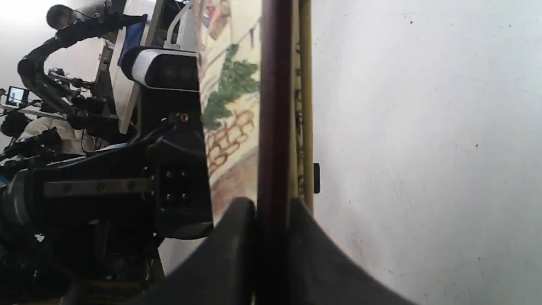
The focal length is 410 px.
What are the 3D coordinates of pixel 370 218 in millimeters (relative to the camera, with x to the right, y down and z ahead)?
(72, 48, 297)

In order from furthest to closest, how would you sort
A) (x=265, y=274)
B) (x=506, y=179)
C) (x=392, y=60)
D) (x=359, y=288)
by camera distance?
(x=392, y=60) → (x=506, y=179) → (x=265, y=274) → (x=359, y=288)

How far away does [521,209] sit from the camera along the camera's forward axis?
0.682ft

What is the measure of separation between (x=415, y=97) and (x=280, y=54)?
209 mm

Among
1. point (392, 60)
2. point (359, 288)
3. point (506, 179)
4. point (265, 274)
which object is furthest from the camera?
point (392, 60)

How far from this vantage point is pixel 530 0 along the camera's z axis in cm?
22.7

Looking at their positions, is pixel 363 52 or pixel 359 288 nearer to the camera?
pixel 359 288

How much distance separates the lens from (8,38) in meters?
3.23

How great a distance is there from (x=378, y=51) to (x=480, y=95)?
10.9 centimetres

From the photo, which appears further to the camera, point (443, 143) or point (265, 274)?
point (443, 143)

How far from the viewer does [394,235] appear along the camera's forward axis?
0.904ft

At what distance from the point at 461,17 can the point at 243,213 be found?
23.3 centimetres

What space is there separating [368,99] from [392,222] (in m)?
0.10

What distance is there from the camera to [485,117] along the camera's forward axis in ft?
0.78

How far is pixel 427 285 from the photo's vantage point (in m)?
0.25

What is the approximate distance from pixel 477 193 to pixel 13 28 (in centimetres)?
384.9

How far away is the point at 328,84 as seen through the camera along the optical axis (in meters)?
0.39

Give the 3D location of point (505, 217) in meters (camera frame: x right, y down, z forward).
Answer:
(0.121, 0.033, 0.214)

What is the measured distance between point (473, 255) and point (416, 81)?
12.4 centimetres

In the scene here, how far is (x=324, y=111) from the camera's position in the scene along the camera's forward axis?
379 millimetres

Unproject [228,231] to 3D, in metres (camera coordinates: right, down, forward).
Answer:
(-0.010, 0.018, 0.094)

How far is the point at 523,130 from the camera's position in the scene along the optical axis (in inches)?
8.48

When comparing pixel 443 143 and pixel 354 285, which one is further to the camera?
pixel 443 143
